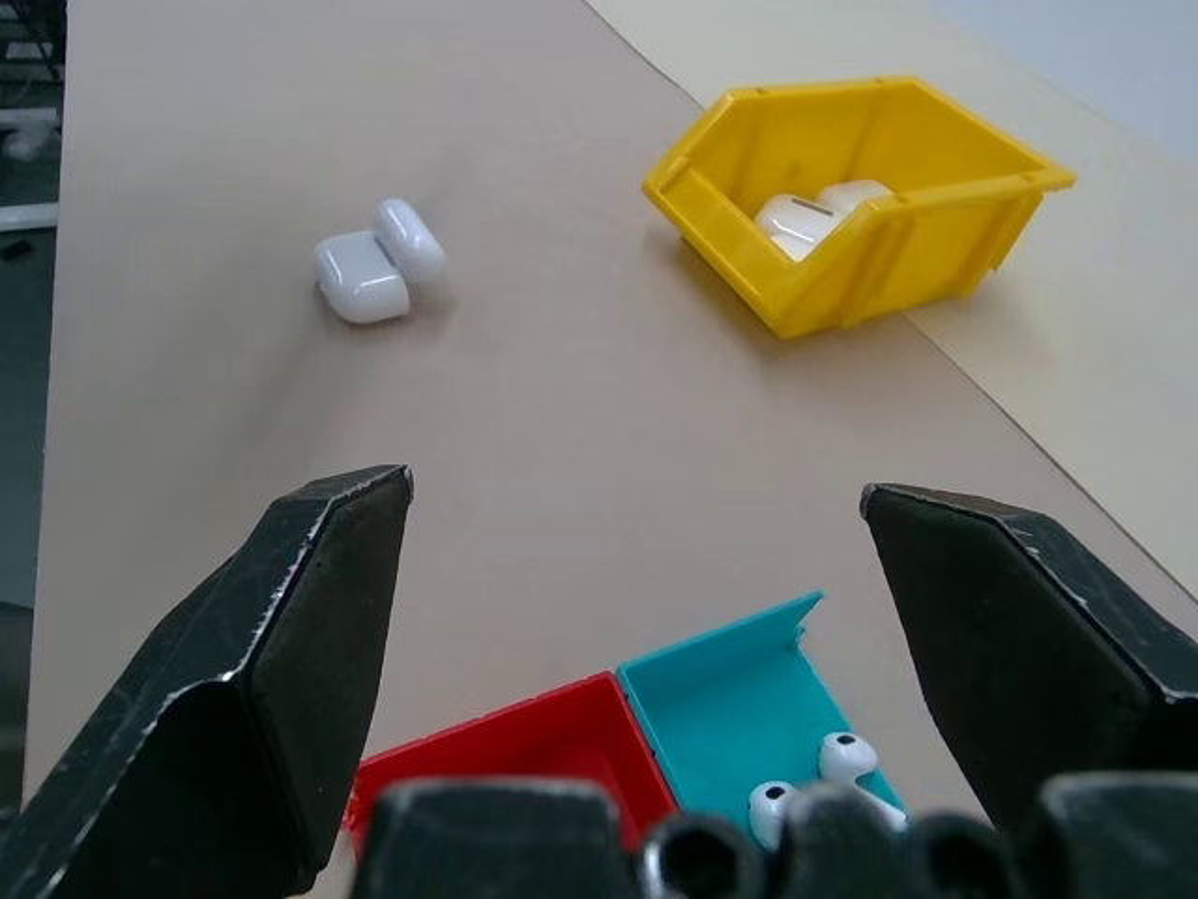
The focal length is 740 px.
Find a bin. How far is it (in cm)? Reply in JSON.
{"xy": [861, 255], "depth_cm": 31.0}
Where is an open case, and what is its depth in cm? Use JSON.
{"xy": [382, 263], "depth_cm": 31.2}
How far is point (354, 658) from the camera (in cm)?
7.7
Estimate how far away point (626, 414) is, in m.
0.298
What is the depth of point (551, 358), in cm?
31.5
